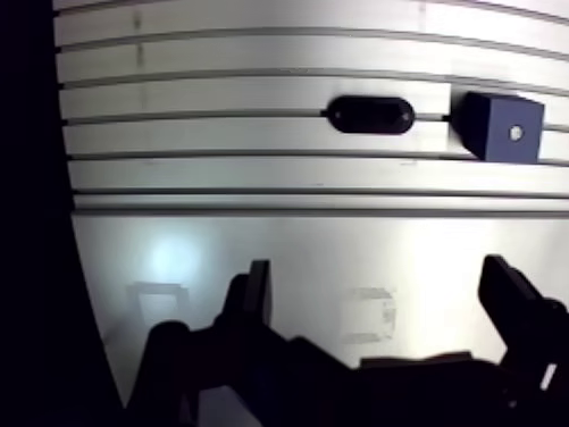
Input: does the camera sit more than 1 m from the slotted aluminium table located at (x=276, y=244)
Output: No
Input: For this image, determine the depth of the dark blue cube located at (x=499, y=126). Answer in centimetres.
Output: 44.3 cm
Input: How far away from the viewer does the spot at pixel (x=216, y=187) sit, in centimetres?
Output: 56.0 cm
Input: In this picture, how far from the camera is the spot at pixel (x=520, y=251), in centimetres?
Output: 56.6 cm
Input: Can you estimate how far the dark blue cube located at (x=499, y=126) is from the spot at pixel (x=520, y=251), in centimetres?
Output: 22.1 cm
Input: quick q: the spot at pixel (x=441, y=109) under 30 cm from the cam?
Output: No
